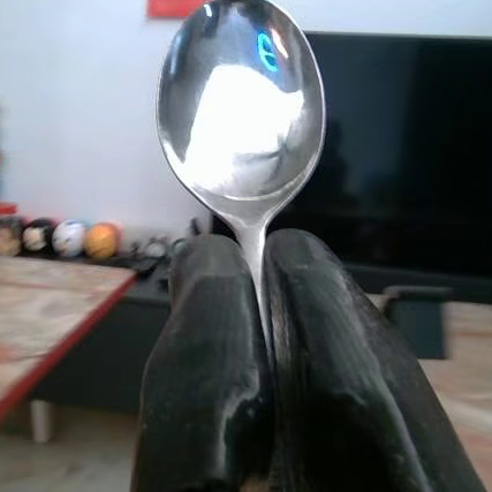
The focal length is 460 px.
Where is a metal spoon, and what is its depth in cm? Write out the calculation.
Position in the image: (243, 106)
Edges: (173, 169), (312, 169)
Span in the image = 312 - 173 = 139 px
Physical span ~ 3.3 cm
Distance = focal length * physical span / span in the image = 460 * 3.3 / 139 = 10.9 cm
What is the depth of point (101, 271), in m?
0.840
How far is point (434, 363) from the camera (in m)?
0.515
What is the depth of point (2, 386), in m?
0.419
